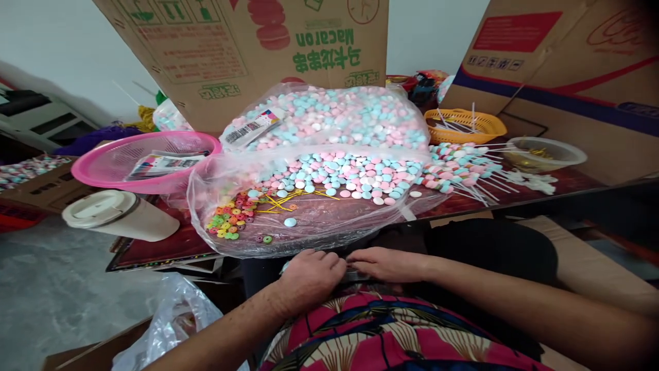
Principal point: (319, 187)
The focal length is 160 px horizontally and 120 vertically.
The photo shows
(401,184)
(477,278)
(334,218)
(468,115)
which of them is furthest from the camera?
(468,115)

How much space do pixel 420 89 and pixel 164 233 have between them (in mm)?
1233

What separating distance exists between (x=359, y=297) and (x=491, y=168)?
56.2 centimetres

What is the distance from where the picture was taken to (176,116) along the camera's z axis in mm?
532

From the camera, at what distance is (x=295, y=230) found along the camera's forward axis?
1.181ft

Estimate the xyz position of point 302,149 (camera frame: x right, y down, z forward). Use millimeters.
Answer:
(-45, -130, 423)

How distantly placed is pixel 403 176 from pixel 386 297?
1.137 ft

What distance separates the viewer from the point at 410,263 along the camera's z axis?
215 mm

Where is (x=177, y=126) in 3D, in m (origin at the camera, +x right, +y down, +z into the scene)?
(-0.459, -0.261, 0.526)

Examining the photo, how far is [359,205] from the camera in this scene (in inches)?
16.02

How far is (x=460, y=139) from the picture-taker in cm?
53.1

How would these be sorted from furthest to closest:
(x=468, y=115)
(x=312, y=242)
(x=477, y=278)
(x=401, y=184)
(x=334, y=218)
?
(x=468, y=115), (x=401, y=184), (x=334, y=218), (x=312, y=242), (x=477, y=278)

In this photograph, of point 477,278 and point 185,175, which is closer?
point 477,278

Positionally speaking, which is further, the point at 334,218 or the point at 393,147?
the point at 393,147

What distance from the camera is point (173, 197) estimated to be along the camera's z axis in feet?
1.10

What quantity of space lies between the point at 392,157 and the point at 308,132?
0.814ft

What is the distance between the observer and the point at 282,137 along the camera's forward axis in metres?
0.45

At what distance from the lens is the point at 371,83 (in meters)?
0.60

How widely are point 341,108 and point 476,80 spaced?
588 millimetres

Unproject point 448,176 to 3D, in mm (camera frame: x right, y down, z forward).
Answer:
(349, -40, 443)

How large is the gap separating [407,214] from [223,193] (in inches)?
17.22

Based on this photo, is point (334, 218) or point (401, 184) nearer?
point (334, 218)

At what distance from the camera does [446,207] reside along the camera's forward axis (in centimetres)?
39.7
